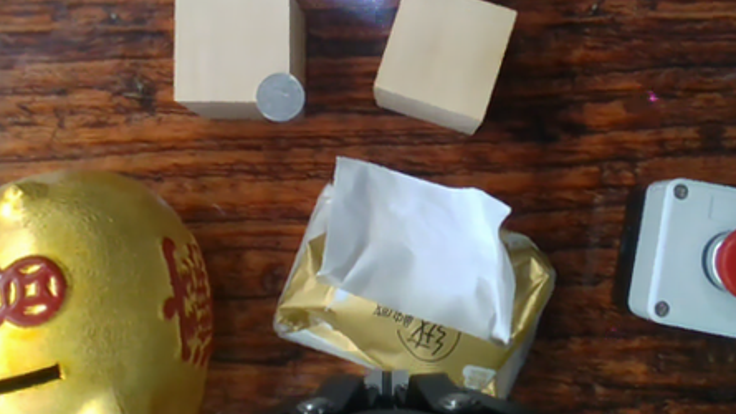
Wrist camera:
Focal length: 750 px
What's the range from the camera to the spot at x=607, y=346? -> The camera is 428 mm from the spot at x=607, y=346.
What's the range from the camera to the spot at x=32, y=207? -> The camera is 316 mm from the spot at x=32, y=207.
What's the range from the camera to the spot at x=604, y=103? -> The camera is 434 mm from the spot at x=604, y=103.
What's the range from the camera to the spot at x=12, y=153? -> The camera is 448 mm from the spot at x=12, y=153.
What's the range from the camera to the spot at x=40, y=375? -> The camera is 305 mm from the spot at x=40, y=375.
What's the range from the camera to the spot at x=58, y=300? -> The camera is 307 mm from the spot at x=58, y=300.
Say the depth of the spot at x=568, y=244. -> Somewhere near 432 mm.
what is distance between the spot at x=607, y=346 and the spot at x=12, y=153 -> It comes to 364 mm.
